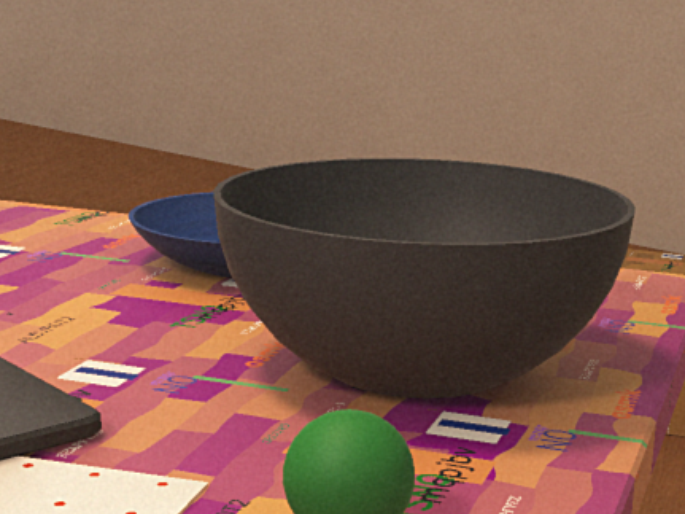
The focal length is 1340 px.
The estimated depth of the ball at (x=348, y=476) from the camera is 16.1 inches.
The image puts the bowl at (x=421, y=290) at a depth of 19.7 inches.
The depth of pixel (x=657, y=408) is 22.0 inches.
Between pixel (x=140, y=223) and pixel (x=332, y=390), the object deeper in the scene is pixel (x=140, y=223).
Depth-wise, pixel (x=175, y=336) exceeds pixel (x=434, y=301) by 5.3 inches.
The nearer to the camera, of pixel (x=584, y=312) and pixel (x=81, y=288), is pixel (x=584, y=312).
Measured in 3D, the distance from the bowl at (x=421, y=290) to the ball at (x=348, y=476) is 4.4 inches.
